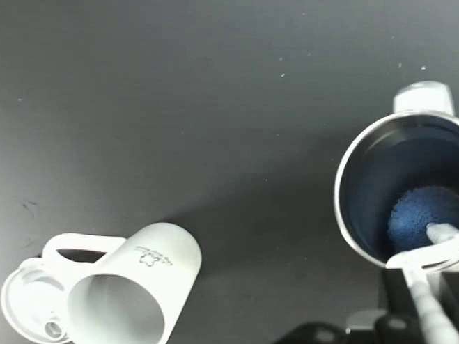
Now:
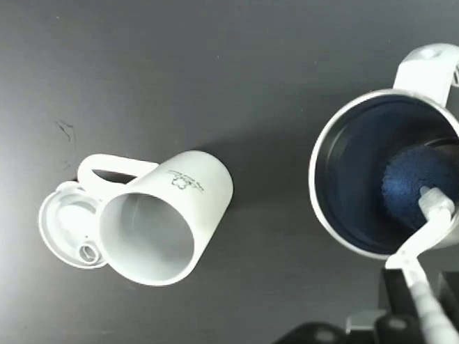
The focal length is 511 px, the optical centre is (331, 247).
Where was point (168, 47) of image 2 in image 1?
[133, 124]
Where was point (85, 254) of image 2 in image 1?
[51, 330]
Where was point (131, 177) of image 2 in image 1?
[99, 254]
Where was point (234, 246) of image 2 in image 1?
[204, 313]
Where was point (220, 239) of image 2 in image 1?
[190, 310]
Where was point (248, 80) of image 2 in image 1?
[213, 153]
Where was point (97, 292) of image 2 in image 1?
out of view
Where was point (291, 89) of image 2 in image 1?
[256, 160]
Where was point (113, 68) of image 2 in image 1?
[77, 146]
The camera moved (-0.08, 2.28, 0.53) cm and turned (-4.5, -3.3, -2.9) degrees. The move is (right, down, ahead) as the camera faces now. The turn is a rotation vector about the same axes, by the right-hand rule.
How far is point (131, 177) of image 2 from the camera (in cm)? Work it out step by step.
Same point in image 1: (99, 254)
Lens distortion: small
With the camera's turn undone = (99, 254) rotated by (4.5, 3.3, 2.9) degrees = (134, 203)
Shift in y = 203 - 177 = 26 px
Pixels from centre = 203 - 247 = -44 px
Depth = (focal length * move down - pixels from centre * move ahead) / shift = (511 * 2.28 - (-44) * 0.53) / 26 = (1165.08 - (-23.32)) / 26 = 1188.4 / 26 = 45.7 cm
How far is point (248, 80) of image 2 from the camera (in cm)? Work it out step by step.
Same point in image 1: (213, 153)
Lens distortion: small
With the camera's turn undone = (213, 153) rotated by (4.5, 3.3, 2.9) degrees = (248, 107)
Shift in y = 107 - 80 = 27 px
Pixels from centre = 107 - 247 = -140 px
Depth = (focal length * move down - pixels from centre * move ahead) / shift = (511 * 2.28 - (-140) * 0.53) / 27 = (1165.08 - (-74.2)) / 27 = 1239.28 / 27 = 45.9 cm
